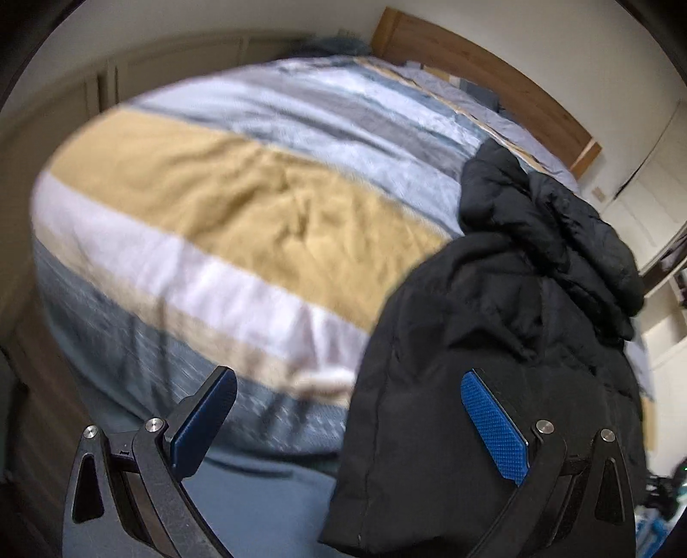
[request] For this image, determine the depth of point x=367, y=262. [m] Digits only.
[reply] 0.251
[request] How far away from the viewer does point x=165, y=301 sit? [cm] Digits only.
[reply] 17.1
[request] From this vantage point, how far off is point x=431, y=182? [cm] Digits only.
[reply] 38.1
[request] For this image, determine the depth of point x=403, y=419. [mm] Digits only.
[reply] 138
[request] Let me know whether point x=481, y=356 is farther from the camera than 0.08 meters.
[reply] Yes
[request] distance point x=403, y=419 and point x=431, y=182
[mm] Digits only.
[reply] 362
